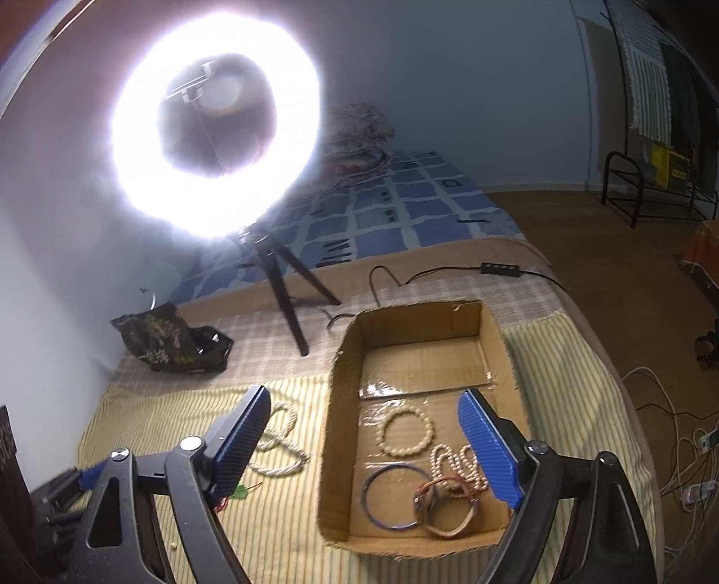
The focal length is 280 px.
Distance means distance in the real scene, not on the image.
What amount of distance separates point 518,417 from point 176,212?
1.485 feet

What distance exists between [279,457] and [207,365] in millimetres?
212

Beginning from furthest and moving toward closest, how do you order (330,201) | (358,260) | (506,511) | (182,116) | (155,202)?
(330,201) > (358,260) > (155,202) > (182,116) > (506,511)

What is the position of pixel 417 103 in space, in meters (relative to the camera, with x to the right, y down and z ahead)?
(0.295, -1.102, 1.129)

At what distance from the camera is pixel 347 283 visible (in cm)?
50.6

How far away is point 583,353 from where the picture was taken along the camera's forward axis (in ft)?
0.882

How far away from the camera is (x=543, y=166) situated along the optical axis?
50.97 inches

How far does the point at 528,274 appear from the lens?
408 millimetres

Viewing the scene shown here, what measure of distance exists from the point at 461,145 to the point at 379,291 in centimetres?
133.3

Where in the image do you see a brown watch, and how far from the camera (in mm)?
(445, 512), 198 mm

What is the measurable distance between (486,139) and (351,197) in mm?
1014

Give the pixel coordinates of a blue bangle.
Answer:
(396, 497)

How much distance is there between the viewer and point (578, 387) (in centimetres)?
24.5

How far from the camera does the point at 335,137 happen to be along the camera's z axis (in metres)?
0.858

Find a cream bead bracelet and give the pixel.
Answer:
[407,430]

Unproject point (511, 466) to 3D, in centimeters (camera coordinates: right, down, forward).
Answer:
(4.4, 4.5, 6.3)

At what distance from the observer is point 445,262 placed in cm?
48.7

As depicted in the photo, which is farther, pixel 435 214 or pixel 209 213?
pixel 435 214

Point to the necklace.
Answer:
(279, 443)

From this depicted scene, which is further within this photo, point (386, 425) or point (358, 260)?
point (358, 260)

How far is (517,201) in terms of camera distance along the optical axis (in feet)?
4.325

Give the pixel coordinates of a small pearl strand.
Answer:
(454, 463)
